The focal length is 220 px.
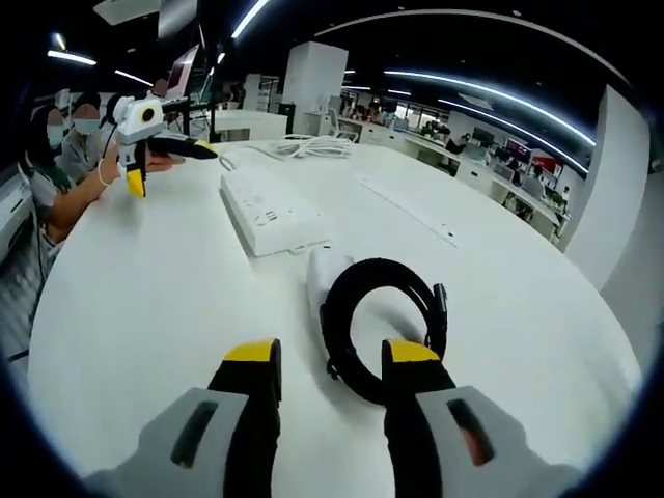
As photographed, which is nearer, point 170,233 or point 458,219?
point 170,233

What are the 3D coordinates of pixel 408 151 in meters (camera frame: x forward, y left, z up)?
(2.506, -0.997, 1.227)

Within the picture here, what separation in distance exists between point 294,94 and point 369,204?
4878mm

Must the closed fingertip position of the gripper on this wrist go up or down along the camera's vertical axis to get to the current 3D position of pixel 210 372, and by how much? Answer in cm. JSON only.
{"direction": "down", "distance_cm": 2.7}

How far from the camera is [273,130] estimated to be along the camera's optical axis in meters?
1.963

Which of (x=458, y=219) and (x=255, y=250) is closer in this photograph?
(x=255, y=250)

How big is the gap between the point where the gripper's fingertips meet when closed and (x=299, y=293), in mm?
68

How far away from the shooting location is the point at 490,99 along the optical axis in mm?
3027

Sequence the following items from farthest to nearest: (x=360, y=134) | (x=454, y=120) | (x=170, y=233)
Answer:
(x=454, y=120) > (x=360, y=134) > (x=170, y=233)

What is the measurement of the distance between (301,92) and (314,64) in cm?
74.6

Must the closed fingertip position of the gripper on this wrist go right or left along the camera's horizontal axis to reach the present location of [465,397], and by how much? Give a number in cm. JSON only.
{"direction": "right", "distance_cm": 3.6}

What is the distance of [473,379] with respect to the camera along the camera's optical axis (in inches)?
4.94

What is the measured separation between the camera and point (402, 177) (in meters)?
0.558

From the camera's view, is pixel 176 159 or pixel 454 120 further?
pixel 454 120

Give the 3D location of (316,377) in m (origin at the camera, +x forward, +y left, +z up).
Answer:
(0.125, 0.009, -0.085)

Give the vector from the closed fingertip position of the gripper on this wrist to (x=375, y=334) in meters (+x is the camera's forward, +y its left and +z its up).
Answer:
(0.028, -0.022, -0.011)

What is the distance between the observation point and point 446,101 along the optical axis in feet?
12.461

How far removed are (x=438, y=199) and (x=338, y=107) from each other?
3781 millimetres

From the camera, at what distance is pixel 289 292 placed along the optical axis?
18.1 centimetres

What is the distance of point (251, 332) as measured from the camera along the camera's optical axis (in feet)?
0.470

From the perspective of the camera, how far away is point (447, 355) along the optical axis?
14.5 centimetres

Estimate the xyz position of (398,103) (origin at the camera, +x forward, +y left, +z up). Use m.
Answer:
(4.378, -1.687, 3.568)

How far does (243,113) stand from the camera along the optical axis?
6.619 feet

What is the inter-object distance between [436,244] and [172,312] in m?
0.322

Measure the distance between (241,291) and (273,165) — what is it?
14.61 inches

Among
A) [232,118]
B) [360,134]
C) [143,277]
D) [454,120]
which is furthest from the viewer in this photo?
[454,120]

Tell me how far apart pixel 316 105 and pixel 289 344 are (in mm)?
4943
